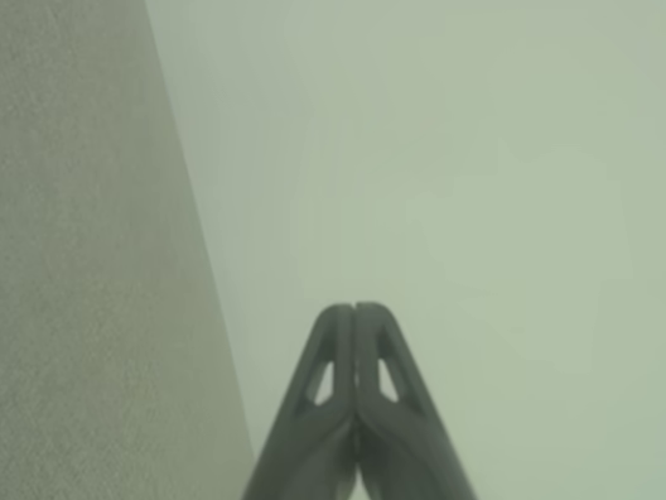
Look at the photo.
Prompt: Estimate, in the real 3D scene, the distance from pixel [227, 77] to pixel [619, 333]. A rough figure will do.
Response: 49 centimeters

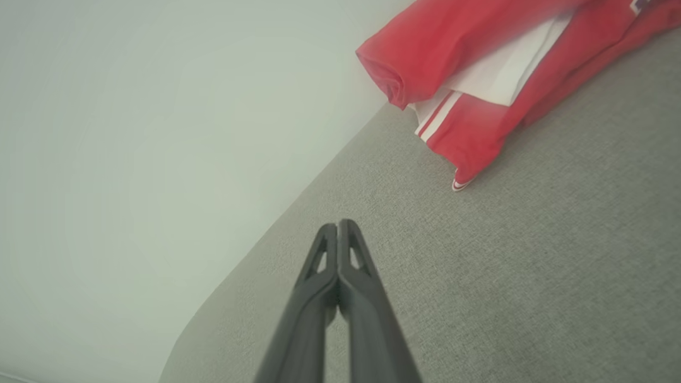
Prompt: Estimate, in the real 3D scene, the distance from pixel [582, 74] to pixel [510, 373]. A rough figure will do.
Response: 21 centimeters

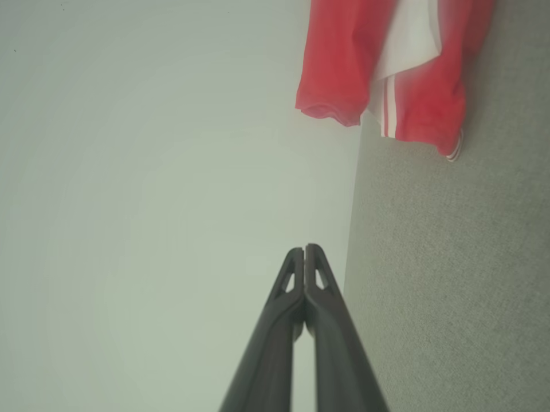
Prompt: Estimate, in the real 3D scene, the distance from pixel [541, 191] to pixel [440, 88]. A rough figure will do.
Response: 9 centimeters

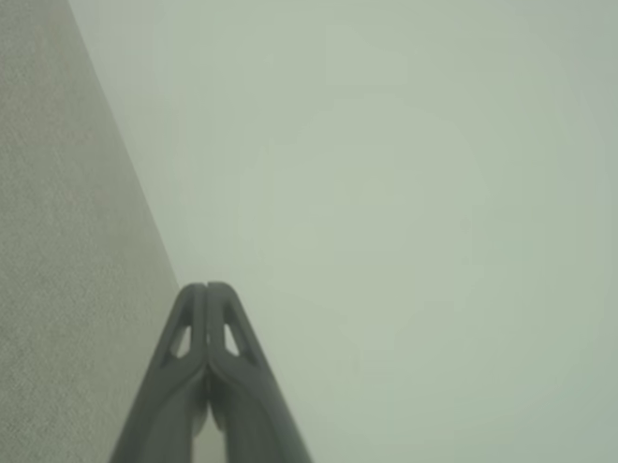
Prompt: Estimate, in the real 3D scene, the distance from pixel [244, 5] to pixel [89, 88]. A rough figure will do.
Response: 22 centimeters

